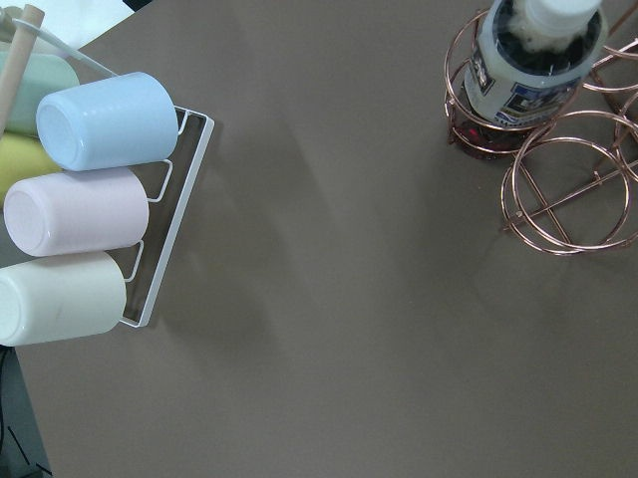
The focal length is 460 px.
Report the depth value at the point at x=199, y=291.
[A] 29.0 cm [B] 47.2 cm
[B] 47.2 cm
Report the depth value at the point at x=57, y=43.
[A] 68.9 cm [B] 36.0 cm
[B] 36.0 cm
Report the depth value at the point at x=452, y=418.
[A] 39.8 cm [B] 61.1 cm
[A] 39.8 cm
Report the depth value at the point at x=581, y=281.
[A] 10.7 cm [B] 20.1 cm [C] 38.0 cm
[C] 38.0 cm
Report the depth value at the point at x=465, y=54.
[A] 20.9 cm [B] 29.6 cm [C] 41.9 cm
[C] 41.9 cm
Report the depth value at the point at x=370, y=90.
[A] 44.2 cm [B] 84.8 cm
[A] 44.2 cm
